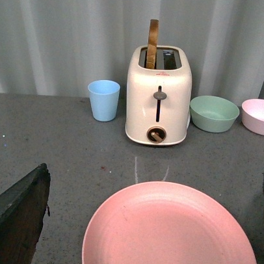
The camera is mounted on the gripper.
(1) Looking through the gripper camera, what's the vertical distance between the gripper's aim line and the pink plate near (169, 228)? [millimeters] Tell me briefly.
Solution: Should be 275 mm down.
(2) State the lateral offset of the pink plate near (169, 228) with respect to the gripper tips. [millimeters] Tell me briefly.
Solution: 48 mm right, more or less.
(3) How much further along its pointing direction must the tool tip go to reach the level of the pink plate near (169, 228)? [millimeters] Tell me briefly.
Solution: About 182 mm.
